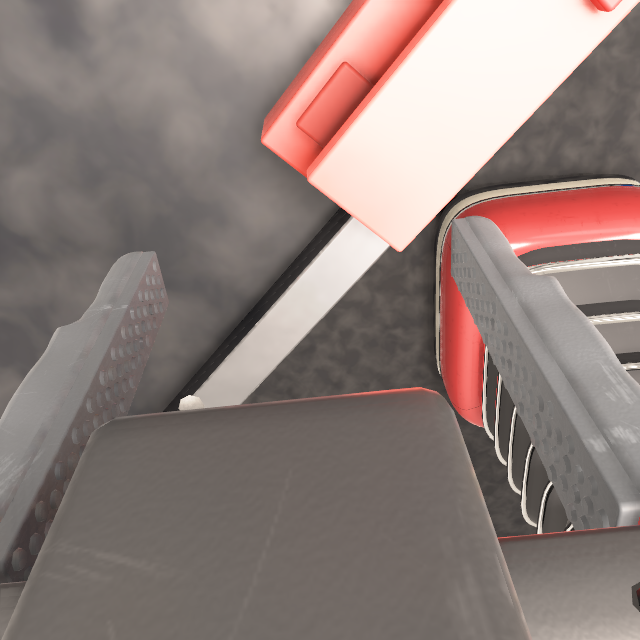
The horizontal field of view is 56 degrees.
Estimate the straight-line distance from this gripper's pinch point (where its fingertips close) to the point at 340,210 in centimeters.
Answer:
19.3

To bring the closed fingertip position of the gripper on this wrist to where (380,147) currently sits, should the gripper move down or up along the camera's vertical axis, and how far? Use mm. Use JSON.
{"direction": "up", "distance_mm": 54}

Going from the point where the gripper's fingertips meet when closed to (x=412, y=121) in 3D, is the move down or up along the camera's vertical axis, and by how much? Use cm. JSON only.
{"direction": "up", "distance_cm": 6.3}

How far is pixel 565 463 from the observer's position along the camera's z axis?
0.093 m

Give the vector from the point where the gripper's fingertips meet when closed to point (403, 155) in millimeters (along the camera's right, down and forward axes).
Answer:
(38, -52, 79)

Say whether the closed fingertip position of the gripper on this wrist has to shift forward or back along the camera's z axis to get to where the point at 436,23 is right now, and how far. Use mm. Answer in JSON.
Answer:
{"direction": "forward", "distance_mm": 54}

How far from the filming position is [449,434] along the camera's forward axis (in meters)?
0.046

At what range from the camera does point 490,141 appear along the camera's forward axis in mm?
245

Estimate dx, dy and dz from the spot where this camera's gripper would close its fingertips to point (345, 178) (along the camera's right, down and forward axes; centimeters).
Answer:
(1.5, -4.3, 8.3)

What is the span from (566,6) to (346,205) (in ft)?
0.361

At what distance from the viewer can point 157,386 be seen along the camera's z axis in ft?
1.396

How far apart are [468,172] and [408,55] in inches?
2.12

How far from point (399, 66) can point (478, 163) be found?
2.05 inches

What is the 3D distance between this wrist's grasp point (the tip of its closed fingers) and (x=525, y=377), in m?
0.076

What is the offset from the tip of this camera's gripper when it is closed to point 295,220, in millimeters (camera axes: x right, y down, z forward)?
(-11, -44, 195)

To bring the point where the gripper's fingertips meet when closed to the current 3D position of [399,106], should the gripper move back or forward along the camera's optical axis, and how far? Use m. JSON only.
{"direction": "forward", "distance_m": 0.069}

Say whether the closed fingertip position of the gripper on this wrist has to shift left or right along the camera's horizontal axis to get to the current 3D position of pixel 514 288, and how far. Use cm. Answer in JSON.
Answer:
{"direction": "right", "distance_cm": 4.5}

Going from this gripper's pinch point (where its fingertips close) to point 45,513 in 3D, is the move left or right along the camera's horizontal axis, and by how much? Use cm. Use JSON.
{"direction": "left", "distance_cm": 3.8}

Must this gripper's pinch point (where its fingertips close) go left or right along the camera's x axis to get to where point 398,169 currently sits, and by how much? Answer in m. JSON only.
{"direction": "right", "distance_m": 0.037}

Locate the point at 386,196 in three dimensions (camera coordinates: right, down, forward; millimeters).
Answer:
(28, -53, 256)
